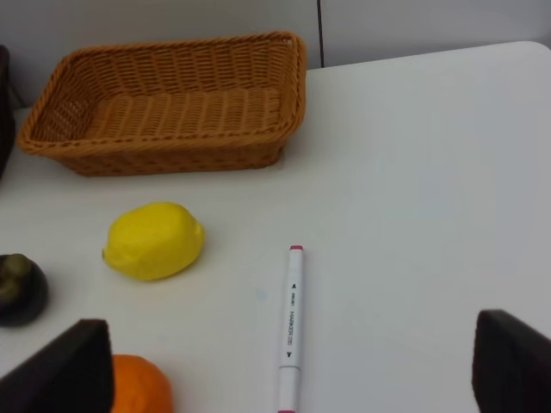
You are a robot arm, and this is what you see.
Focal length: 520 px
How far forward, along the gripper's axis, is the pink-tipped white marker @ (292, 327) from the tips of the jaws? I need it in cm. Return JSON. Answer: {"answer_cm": 24.6}
